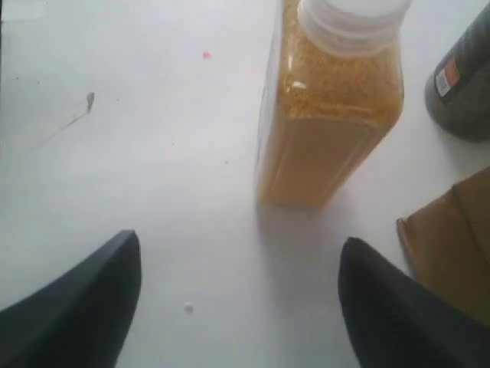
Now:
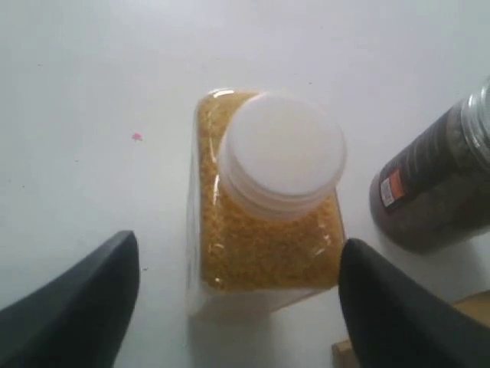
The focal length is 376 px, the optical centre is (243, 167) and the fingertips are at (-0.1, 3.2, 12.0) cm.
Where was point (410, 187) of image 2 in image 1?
[466, 67]
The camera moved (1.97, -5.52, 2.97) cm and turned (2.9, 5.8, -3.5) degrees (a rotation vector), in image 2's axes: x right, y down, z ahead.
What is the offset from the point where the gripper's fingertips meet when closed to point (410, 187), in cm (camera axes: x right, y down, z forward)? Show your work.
Match in image 1: (466, 67)
Lens distortion: small
Corrected for the turn = (466, 67) rotated by (-2.9, -5.8, 3.5) degrees = (420, 104)
Parallax in y = 104 − 187 = -83 px
Pixels from centre = 104 − 167 = -63 px
Depth = (focal length × move down − pixels from centre × move ahead) ÷ parallax = (376 × (-5.52) − (-63) × 2.97) ÷ (-83) = (-2075.52 − (-187.11)) ÷ (-83) = -1888.41 ÷ (-83) = 22.8 cm
Right of the camera = (x − centre x) × depth ÷ focal length = (410 − 243) × 22.8 ÷ 376 = 10.1 cm
Down from the camera = (y − centre y) × depth ÷ focal length = (187 − 167) × 22.8 ÷ 376 = 1.2 cm
Offset = (right, down, depth) − fingertips = (10.1, 1.2, 22.8) − (-0.1, 3.2, 12.0) = (10.2, -2.0, 10.8) cm
If I closed now, would that point be between the fingertips? no
